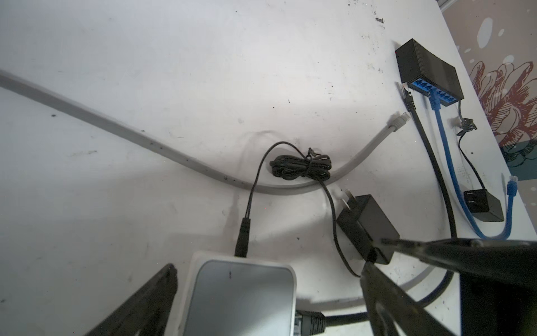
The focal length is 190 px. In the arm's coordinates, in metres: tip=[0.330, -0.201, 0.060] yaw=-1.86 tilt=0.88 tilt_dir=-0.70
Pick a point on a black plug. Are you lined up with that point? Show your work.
Black plug: at (408, 100)
Spot straight below the gripper: (244, 263)
Offset right in the picture ≈ 0.271 m
Offset up in the picture ≈ 0.201 m
Picture right, in the arm's axes = (cos(yaw), sin(yaw)) = (cos(-1.86), sin(-1.86)) = (-0.285, -0.958)
Picture up, in the arm's axes = (-sin(yaw), cos(yaw)) = (0.958, -0.285)
Move = offset right * picture right + offset up * picture up = 0.271 * (-0.285, -0.958) + 0.201 * (0.958, -0.285) = (0.115, -0.317) m
New position = tip + move = (0.330, -0.201) + (0.115, -0.317) = (0.445, -0.518) m
Length of the move = sqrt(0.115^2 + (-0.317)^2) = 0.337 m
Lined up (within 0.02 m)? 0.337 >= 0.02, so no
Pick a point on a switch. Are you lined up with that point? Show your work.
Switch: at (426, 66)
Spot straight below the gripper: (244, 263)
Offset right in the picture ≈ 0.306 m
Offset up in the picture ≈ 0.258 m
Picture right, in the arm's axes = (cos(yaw), sin(yaw)) = (cos(-1.86), sin(-1.86)) = (-0.285, -0.958)
Picture up, in the arm's axes = (-sin(yaw), cos(yaw)) = (0.958, -0.285)
Move = offset right * picture right + offset up * picture up = 0.306 * (-0.285, -0.958) + 0.258 * (0.958, -0.285) = (0.160, -0.367) m
New position = tip + move = (0.330, -0.201) + (0.160, -0.367) = (0.490, -0.568) m
Length of the move = sqrt(0.160^2 + (-0.367)^2) = 0.400 m
Lined up (within 0.02 m)? 0.400 >= 0.02, so no
